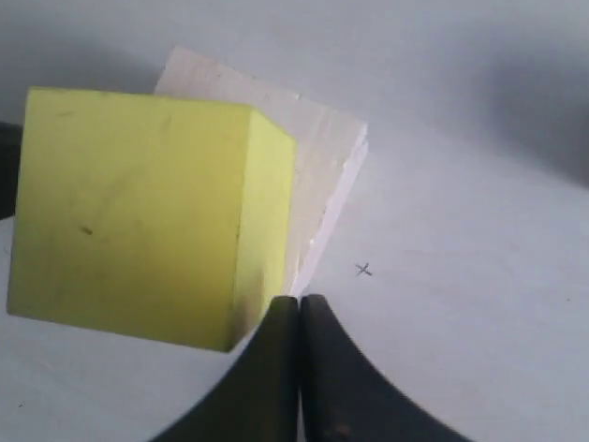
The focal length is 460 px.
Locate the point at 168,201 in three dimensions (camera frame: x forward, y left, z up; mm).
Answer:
(113, 31, 5)

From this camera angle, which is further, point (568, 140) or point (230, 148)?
point (568, 140)

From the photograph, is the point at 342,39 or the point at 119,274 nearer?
the point at 119,274

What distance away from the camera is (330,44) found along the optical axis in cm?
24.4

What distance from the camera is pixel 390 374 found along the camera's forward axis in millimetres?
241

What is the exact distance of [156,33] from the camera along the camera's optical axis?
0.853 feet

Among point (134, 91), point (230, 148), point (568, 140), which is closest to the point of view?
point (230, 148)

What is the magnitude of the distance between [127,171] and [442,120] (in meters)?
0.172

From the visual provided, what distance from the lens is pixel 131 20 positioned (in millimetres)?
262

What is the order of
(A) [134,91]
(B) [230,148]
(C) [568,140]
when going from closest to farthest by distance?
(B) [230,148], (C) [568,140], (A) [134,91]

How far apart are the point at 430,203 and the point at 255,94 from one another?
11.3 centimetres

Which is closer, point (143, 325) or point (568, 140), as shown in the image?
point (143, 325)

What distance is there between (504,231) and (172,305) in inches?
6.99

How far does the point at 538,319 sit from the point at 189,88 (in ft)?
0.635

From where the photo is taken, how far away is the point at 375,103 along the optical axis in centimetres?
24.0

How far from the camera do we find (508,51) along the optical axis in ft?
0.751

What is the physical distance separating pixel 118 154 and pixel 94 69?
0.599ft

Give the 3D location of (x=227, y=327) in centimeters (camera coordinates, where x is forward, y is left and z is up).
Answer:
(11.2, 1.6, -2.5)

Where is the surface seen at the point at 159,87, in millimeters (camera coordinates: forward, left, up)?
(177, 52, 52)

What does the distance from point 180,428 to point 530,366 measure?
0.697 feet

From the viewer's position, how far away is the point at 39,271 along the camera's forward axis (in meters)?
0.118

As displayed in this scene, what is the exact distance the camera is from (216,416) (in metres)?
0.069

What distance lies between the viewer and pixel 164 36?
0.259 metres
